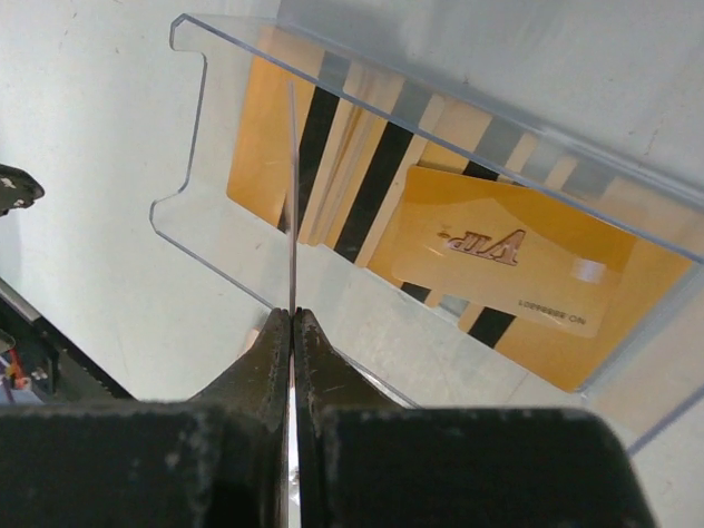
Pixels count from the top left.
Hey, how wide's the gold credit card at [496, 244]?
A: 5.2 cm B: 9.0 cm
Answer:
A: 5.2 cm
